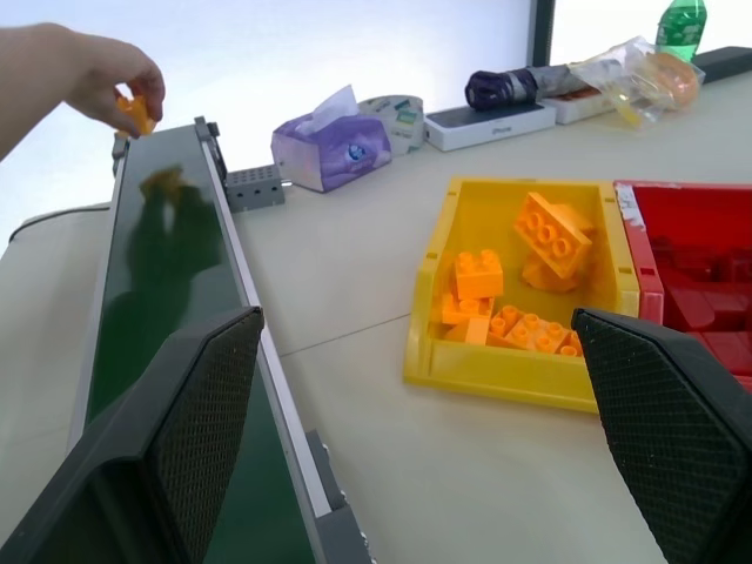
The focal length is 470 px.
I'm wondering whether the block located at (478,273) is less wide than 5 centimeters.
Options: Yes | No
Yes
